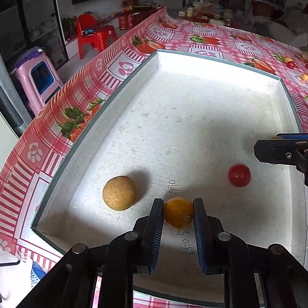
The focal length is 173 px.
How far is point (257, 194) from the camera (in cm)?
14.4
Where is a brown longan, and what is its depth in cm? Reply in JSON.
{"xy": [120, 193], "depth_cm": 11.3}
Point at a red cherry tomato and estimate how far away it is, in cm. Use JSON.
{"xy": [239, 175], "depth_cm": 14.0}
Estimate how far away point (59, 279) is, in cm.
4.4
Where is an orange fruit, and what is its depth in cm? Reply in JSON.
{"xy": [179, 211], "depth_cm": 11.0}
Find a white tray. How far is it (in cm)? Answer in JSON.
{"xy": [219, 63], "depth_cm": 23.3}
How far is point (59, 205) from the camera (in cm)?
11.2
